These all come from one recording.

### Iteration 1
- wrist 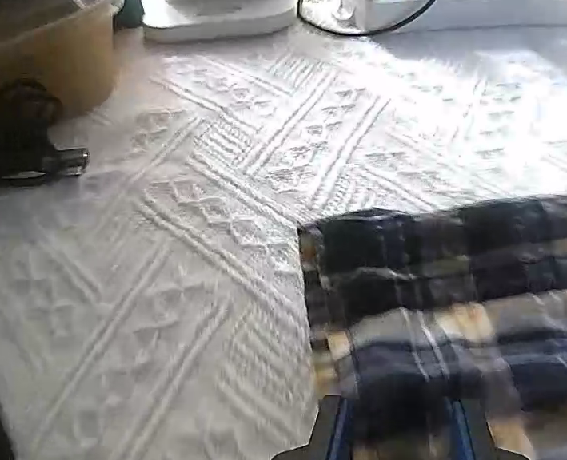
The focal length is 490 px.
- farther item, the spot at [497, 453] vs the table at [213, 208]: the table at [213, 208]
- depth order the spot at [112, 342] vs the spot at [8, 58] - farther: the spot at [8, 58]
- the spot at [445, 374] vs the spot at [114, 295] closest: the spot at [445, 374]

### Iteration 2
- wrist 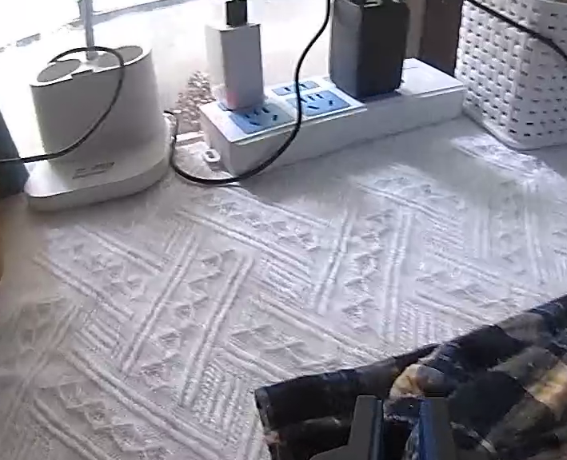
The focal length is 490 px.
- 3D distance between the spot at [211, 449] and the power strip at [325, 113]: 218 millimetres
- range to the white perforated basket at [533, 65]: 279 millimetres

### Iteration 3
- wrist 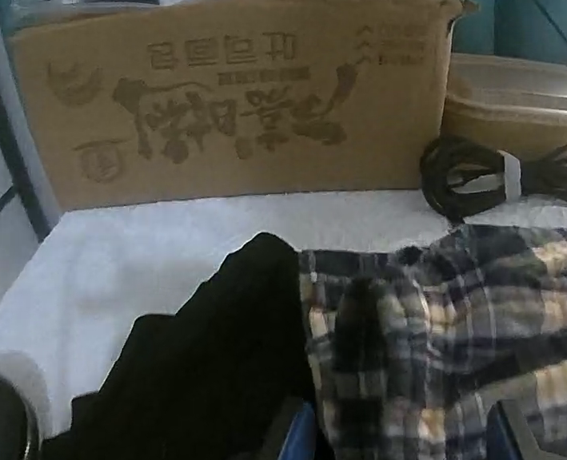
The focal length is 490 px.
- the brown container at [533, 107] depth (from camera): 296 millimetres

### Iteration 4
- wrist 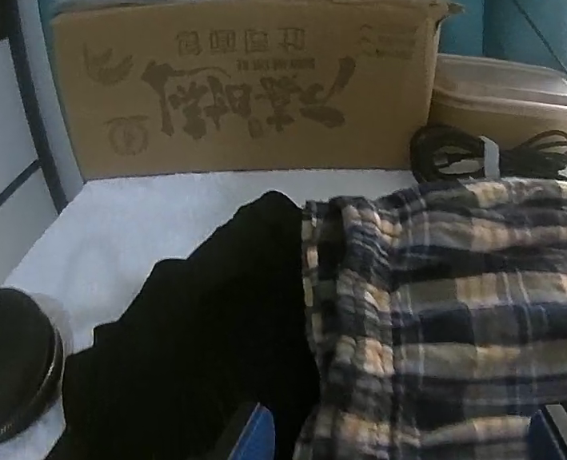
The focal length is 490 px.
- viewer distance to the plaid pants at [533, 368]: 154 millimetres
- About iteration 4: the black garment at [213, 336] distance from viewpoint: 203 millimetres
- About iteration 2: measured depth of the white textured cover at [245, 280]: 237 millimetres
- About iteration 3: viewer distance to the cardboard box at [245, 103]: 283 millimetres
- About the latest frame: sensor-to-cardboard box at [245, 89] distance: 325 millimetres
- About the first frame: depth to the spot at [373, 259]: 156 millimetres
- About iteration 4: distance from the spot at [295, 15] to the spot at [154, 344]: 213 millimetres
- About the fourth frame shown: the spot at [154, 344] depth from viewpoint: 204 millimetres
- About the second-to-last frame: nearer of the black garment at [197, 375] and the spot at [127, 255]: the black garment at [197, 375]
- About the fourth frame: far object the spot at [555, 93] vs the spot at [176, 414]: the spot at [555, 93]
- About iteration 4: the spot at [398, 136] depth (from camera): 341 millimetres
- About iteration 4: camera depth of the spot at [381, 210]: 191 millimetres
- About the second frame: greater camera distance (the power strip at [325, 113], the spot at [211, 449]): the power strip at [325, 113]
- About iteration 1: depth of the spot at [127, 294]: 169 millimetres
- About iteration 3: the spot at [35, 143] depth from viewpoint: 299 millimetres
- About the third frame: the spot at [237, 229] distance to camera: 299 millimetres
